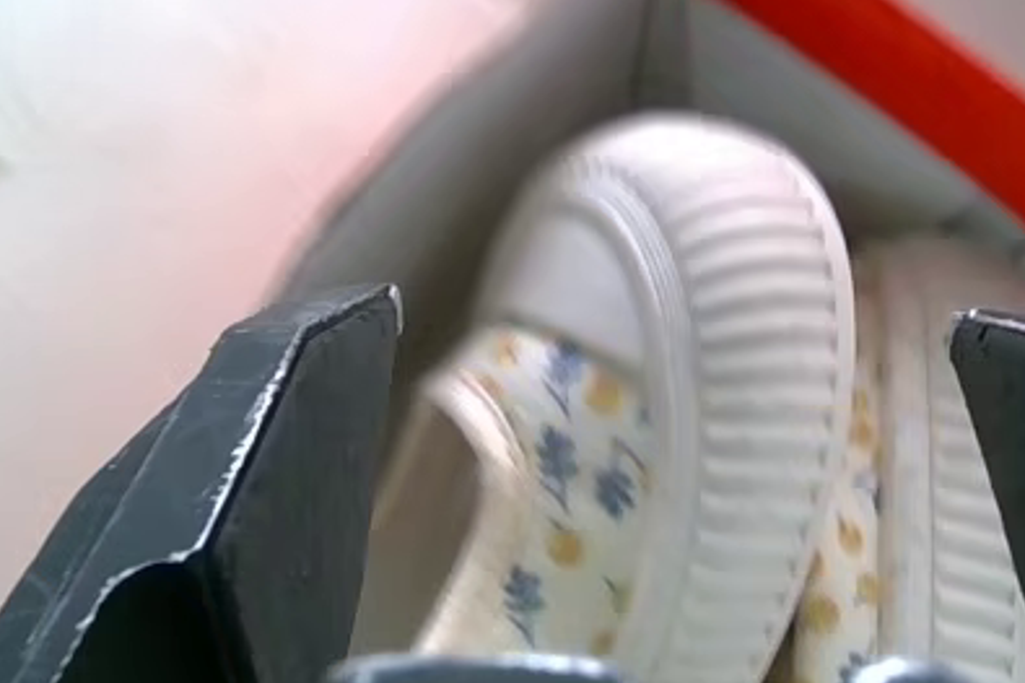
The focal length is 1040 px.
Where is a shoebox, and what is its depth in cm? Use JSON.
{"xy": [712, 9], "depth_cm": 16.2}
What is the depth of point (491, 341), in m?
0.148
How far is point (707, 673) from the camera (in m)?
0.131
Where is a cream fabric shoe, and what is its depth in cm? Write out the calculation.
Pixel: (613, 468)
Opposite edges: (446, 362), (841, 465)
Apparent size = √((841 - 446)² + (465 - 362)²) = 408 px
Actual size ≈ 5.6 cm
Distance = focal length · actual size / apparent size = 1040 · 5.6 / 408 = 14.3 cm
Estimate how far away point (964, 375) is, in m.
0.107
